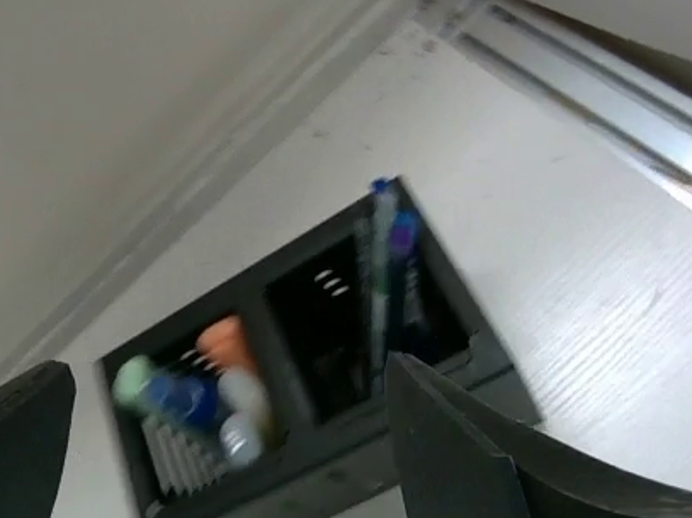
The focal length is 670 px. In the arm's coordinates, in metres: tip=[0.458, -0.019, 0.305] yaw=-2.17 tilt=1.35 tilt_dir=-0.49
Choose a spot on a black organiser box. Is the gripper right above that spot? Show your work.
Black organiser box: pixel (300, 299)
Spot straight below the gripper: (479, 512)
Gap right in the image ≈ -0.055 m
Gap up in the image ≈ 0.098 m
Image right, in the arm's axes = (cos(yaw), sin(yaw)) = (cos(-2.17), sin(-2.17)) = (-0.564, -0.826)
Image up, in the arm's axes = (-sin(yaw), cos(yaw)) = (0.826, -0.564)
Move = gap right · image right + gap up · image up = -0.055 · (-0.564, -0.826) + 0.098 · (0.826, -0.564) = (0.112, -0.010) m
Goal = tip + move = (0.458, -0.019) + (0.112, -0.010) = (0.570, -0.029) m
Distance to move = √(0.112² + (-0.010)²) = 0.112 m
Lined up (within 0.02 m)? 0.112 ≥ 0.02, so no
